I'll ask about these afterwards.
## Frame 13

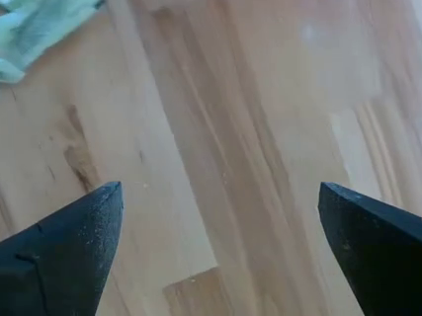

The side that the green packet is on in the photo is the left.
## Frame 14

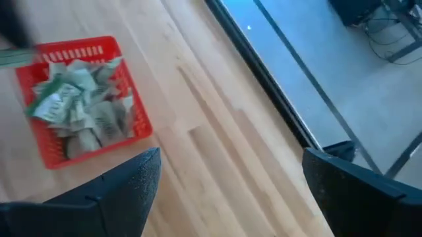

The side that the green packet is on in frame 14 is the left.
